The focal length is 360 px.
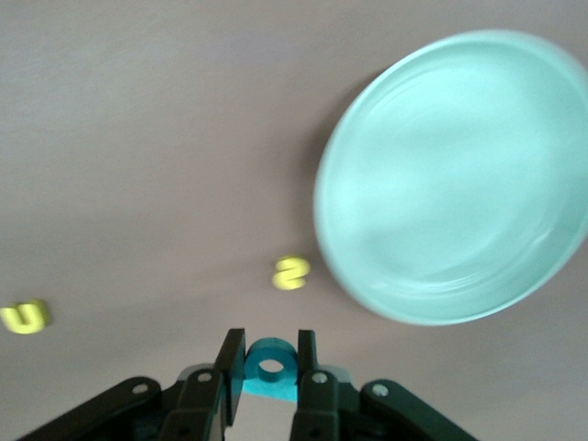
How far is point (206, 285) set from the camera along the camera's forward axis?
0.886 feet

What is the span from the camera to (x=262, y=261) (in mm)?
267

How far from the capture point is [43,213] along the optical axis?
0.24 meters

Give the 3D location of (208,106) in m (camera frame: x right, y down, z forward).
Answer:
(-0.057, -0.075, 0.229)

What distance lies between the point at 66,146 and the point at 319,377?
218mm

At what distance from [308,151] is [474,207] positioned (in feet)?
0.43

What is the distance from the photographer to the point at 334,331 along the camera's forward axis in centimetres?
29.4

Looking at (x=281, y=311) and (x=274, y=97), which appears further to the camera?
(x=281, y=311)

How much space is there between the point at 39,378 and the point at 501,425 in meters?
0.42

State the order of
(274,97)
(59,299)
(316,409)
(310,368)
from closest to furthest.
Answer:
(316,409), (310,368), (274,97), (59,299)

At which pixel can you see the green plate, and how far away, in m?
(460, 175), 0.255 m

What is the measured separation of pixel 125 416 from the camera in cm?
9.9

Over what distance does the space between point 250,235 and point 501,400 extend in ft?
0.94

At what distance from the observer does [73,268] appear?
0.26 meters

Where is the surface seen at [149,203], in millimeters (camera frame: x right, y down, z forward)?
(-102, -13, 246)

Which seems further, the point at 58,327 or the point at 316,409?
the point at 58,327

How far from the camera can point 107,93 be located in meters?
0.22

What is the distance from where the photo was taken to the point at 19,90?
21.7 centimetres
